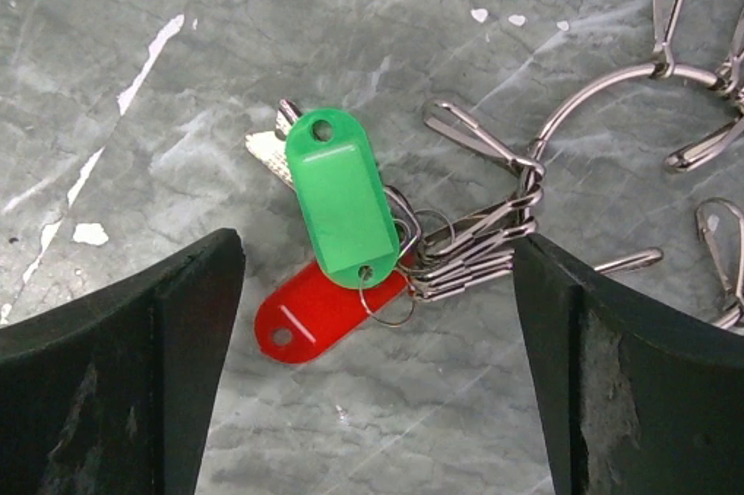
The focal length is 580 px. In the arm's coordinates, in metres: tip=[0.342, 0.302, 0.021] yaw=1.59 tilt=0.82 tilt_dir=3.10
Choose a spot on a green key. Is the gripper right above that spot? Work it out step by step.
Green key: pixel (342, 193)
Going straight down, the gripper lands at: (387, 237)
Gap right in the image: about -0.012 m
Gap up in the image: about 0.012 m
Image right, in the arm's axes = (cos(yaw), sin(yaw)) = (cos(1.59), sin(1.59)) = (-0.019, 1.000)
Image up, in the arm's axes = (-sin(yaw), cos(yaw)) = (-1.000, -0.019)
Move = gap right * image right + gap up * image up = -0.012 * (-0.019, 1.000) + 0.012 * (-1.000, -0.019) = (-0.012, -0.012) m
Goal = tip + move = (0.342, 0.302) + (-0.012, -0.012) = (0.330, 0.290) m
Length of the move = sqrt((-0.012)^2 + (-0.012)^2) = 0.017 m
Lined up (within 0.02 m)? 0.017 < 0.02, so yes
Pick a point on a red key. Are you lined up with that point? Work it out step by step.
Red key: pixel (304, 327)
Going straight down, the gripper lands at: (387, 237)
Gap right in the image: about -0.022 m
Gap up in the image: about -0.026 m
Image right, in the arm's axes = (cos(yaw), sin(yaw)) = (cos(1.59), sin(1.59)) = (-0.019, 1.000)
Image up, in the arm's axes = (-sin(yaw), cos(yaw)) = (-1.000, -0.019)
Move = gap right * image right + gap up * image up = -0.022 * (-0.019, 1.000) + (-0.026) * (-1.000, -0.019) = (0.026, -0.022) m
Goal = tip + move = (0.342, 0.302) + (0.026, -0.022) = (0.368, 0.280) m
Length of the move = sqrt(0.026^2 + (-0.022)^2) = 0.034 m
Lined up (within 0.02 m)? 0.034 >= 0.02, so no
